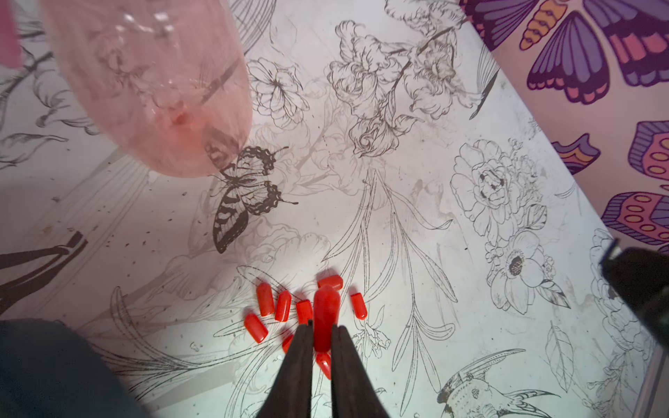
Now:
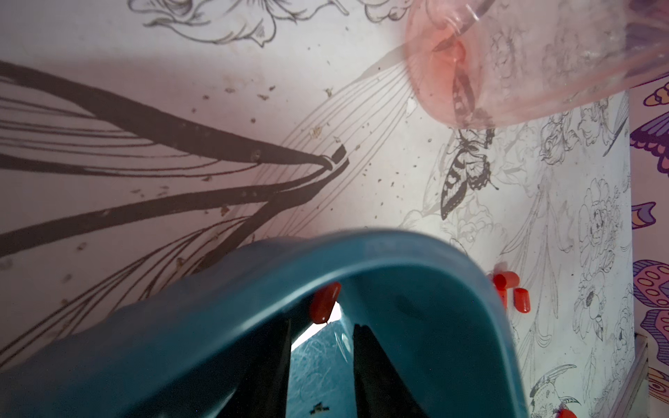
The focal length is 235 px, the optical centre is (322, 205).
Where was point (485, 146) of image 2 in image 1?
[265, 173]
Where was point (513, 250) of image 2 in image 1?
[344, 251]
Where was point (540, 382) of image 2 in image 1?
[455, 382]
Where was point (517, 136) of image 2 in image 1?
[312, 149]
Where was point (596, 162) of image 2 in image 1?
[457, 129]
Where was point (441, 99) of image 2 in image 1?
[191, 158]
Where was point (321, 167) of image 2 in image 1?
[56, 255]
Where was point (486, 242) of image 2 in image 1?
[295, 255]
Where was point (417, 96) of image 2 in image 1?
[157, 167]
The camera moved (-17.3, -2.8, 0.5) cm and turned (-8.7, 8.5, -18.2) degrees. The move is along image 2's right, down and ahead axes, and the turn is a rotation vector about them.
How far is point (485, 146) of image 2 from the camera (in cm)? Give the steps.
Match in image 1: (265, 173)
Lens distortion: small
Without the rotation = (265, 173) rotated by (8.7, -8.5, 18.2) degrees = (244, 110)
Shift in x = 244 - 485 = -241 px
Pixels from centre = 244 - 322 = -78 px
Depth = (focal length * move right - pixels from centre * move ahead) / shift = (235 * (-17.3) - (-78) * 0.5) / (-241) = (-4065.5 - (-39)) / (-241) = -4026.5 / (-241) = 16.7 cm
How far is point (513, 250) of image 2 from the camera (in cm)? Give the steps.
Match in image 1: (344, 251)
Lens distortion: small
Without the rotation = (344, 251) rotated by (8.7, -8.5, 18.2) degrees = (300, 214)
Shift in x = 300 - 513 = -213 px
Pixels from centre = 300 - 322 = -22 px
Depth = (focal length * move right - pixels from centre * move ahead) / shift = (235 * (-17.3) - (-22) * 0.5) / (-213) = (-4065.5 - (-11)) / (-213) = -4054.5 / (-213) = 19.0 cm
